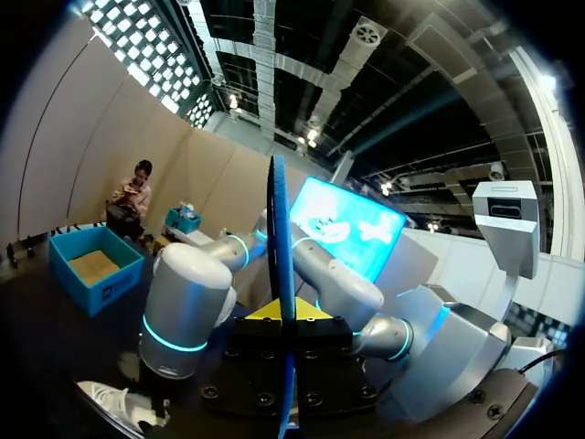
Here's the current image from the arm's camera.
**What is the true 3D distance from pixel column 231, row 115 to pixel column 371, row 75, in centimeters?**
Roughly 622.1 centimeters.

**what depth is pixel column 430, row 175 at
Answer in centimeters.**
Roughly 503.0 centimeters from the viewpoint.

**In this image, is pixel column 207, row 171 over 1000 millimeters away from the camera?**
yes

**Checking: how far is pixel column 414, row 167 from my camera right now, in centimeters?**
Roughly 538.8 centimeters.

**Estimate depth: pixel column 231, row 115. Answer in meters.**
It's about 7.281 meters away.

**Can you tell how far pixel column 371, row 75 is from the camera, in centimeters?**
Its depth is about 316.1 centimeters.

